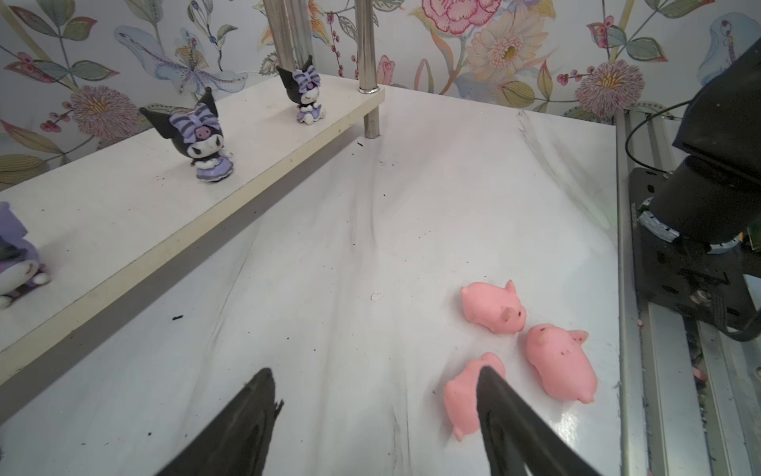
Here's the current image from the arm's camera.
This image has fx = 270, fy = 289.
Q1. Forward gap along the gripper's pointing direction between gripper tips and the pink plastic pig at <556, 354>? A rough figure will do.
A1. 2 in

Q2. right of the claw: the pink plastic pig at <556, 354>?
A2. Yep

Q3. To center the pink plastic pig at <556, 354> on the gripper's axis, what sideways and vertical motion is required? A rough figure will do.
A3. 5 in to the right / 2 in down

